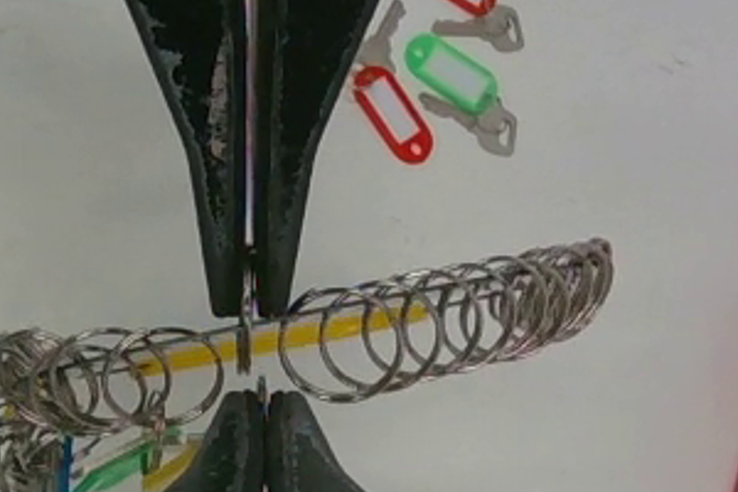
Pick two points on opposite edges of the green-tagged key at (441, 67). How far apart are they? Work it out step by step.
Real span ≈ 4.9 cm
Edge pixels: (407, 44), (493, 101)
Span in the image = √((493 − 407)² + (101 − 44)²) = 103 px
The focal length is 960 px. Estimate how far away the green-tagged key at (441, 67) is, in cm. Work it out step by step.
Depth = focal length × real span ÷ span in the image = 960 × 4.9 ÷ 103 = 45.7 cm
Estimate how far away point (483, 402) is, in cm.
41.0
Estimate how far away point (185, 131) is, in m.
0.138
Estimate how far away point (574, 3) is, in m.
0.498
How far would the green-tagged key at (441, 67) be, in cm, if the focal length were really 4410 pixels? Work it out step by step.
Depth = focal length × real span ÷ span in the image = 4410 × 4.9 ÷ 103 = 209.8 cm
